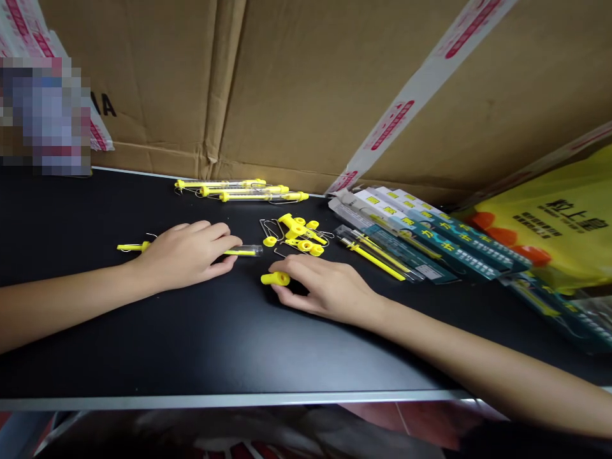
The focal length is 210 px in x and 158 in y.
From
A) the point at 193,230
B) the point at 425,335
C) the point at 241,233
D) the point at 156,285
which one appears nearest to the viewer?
the point at 156,285

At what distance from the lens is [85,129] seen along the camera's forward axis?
23.2 cm

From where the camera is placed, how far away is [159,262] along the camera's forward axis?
17.1 cm

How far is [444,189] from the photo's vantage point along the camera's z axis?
0.553m

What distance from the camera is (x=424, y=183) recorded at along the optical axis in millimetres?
519

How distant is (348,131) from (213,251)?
0.316 metres

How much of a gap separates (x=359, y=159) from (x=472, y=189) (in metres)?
0.287

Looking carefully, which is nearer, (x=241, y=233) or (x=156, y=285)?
(x=156, y=285)

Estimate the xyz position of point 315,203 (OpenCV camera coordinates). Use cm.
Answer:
(1.5, -6.4, 43.6)

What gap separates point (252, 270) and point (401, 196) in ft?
1.065

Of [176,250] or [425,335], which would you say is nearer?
[176,250]

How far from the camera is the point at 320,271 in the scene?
234 millimetres

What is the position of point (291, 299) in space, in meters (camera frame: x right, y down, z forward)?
(-0.015, 0.101, 0.235)

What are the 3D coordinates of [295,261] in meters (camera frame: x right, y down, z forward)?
(-0.011, 0.045, 0.232)

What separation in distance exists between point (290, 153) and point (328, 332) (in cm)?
34.7

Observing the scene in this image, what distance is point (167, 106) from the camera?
24.0 centimetres

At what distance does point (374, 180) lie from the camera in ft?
1.559

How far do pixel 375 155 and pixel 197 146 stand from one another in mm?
295

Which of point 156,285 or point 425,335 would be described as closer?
point 156,285

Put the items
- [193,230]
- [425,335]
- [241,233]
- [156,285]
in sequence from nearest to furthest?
[156,285], [193,230], [425,335], [241,233]

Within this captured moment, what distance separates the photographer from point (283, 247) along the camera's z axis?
32.0 centimetres

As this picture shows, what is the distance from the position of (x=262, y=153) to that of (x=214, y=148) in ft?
0.264

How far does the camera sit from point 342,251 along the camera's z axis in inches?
14.74
